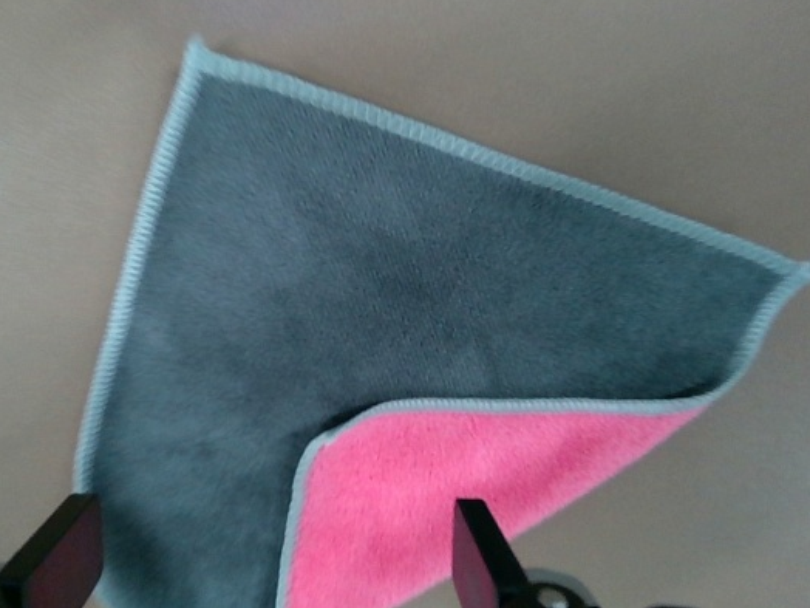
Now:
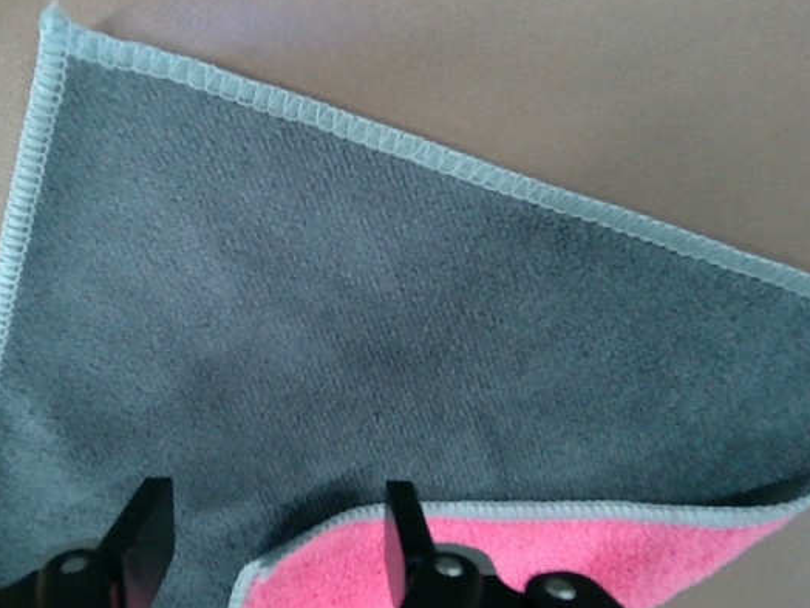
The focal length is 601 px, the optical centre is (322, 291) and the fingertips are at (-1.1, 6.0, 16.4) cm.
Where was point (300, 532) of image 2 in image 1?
[346, 423]
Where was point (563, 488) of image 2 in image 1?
[539, 390]
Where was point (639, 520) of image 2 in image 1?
[595, 412]
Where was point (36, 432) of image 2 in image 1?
[157, 345]
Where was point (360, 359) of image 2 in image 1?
[393, 290]
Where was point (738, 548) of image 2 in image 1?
[665, 430]
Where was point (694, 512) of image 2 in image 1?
[634, 404]
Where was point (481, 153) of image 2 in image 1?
[481, 140]
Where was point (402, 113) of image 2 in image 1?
[426, 110]
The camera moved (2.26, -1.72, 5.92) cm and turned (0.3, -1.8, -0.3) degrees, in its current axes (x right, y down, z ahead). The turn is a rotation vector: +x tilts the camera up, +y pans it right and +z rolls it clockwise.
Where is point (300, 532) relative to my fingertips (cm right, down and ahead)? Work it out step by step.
Same point in image 1: (346, 423)
Lens distortion: small
Without the rotation = (346, 423) rotated by (-0.3, 1.8, 0.3) degrees = (364, 427)
Disparity in y = 427 - 532 = -105 px
Pixels from centre = 427 - 291 = 136 px
Depth = (focal length * move down - pixels from centre * move ahead) / disparity = (601 * (-1.72) - 136 * 5.92) / (-105) = (-1033.72 - 805.12) / (-105) = -1838.84 / (-105) = 17.5 cm
Right of the camera = (x - centre x) * depth / focal length = (300 - 322) * 17.5 / 601 = -0.6 cm
Down from the camera = (y - centre y) * depth / focal length = (532 - 291) * 17.5 / 601 = 7.0 cm
From the fingertips = (right, down, depth) - fingertips = (-0.6, 7.0, 17.5) - (-1.1, 6.0, 16.4) = (0.5, 1.0, 1.1) cm
Would the fingertips close on that exact spot? maybe
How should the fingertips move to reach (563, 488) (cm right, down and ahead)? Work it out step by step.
Same point in image 1: (539, 390)
Lens distortion: small
Without the rotation = (539, 390) rotated by (-0.3, 1.8, 0.3) degrees = (560, 396)
Disparity in y = 396 - 488 = -92 px
Pixels from centre = 396 - 291 = 105 px
Depth = (focal length * move down - pixels from centre * move ahead) / disparity = (601 * (-1.72) - 105 * 5.92) / (-92) = (-1033.72 - 621.6) / (-92) = -1655.32 / (-92) = 18.0 cm
Right of the camera = (x - centre x) * depth / focal length = (563 - 322) * 18.0 / 601 = 7.2 cm
Down from the camera = (y - centre y) * depth / focal length = (488 - 291) * 18.0 / 601 = 5.9 cm
From the fingertips = (right, down, depth) - fingertips = (7.2, 5.9, 18.0) - (-1.1, 6.0, 16.4) = (8.3, -0.1, 1.6) cm
Would the fingertips close on that exact spot? no
